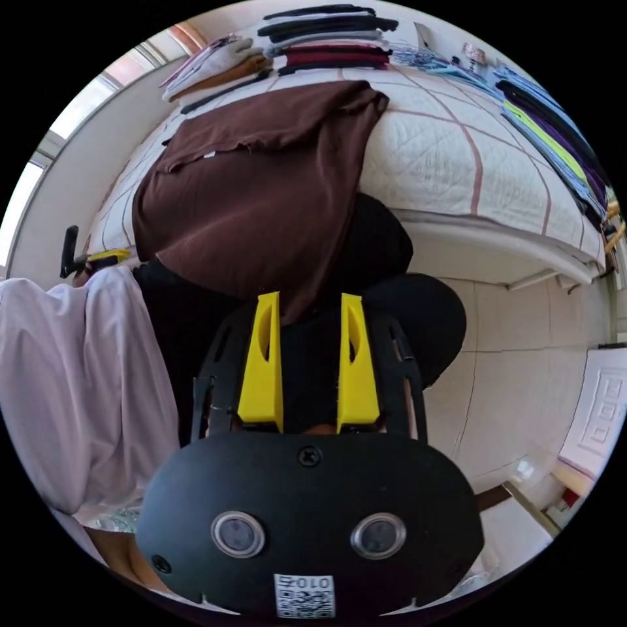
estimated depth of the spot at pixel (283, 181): 0.211 meters.
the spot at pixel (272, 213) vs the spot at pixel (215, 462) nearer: The spot at pixel (215, 462).
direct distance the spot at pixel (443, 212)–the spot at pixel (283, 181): 0.253 meters.
